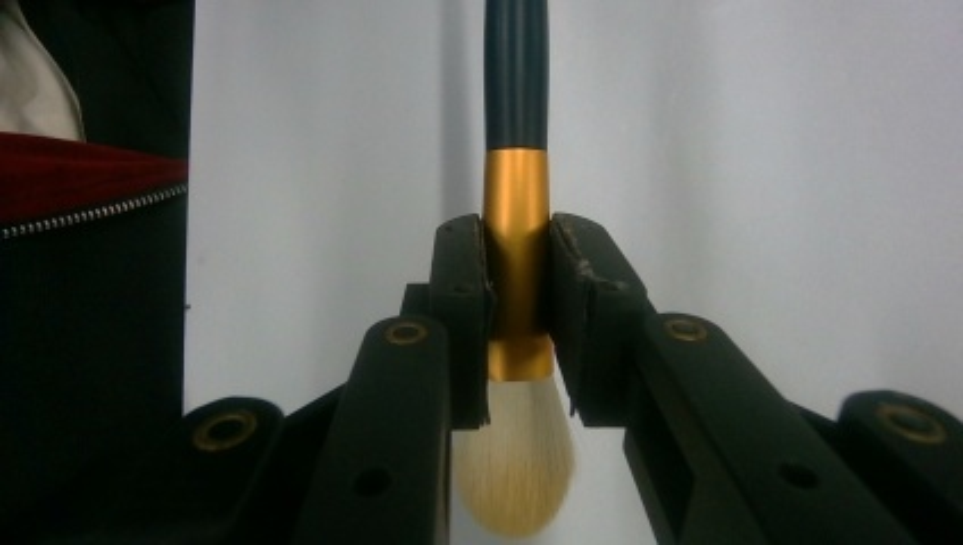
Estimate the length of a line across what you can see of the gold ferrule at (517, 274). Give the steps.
Physical size ~ 4.2 cm
Edges: (514, 148), (521, 380)
Size in the image = sqrt((521 - 514)**2 + (380 - 148)**2) = 232 px
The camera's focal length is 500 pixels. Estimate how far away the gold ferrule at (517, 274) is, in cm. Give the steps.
Distance from the camera = focal length * physical size / size in the image = 500 * 4.2 / 232 = 9.1 cm
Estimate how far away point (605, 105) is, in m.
0.191
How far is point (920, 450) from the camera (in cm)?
5.3
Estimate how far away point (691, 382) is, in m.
0.061
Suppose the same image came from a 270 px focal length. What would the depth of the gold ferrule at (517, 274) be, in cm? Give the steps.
Distance from the camera = focal length * physical size / size in the image = 270 * 4.2 / 232 = 4.9 cm
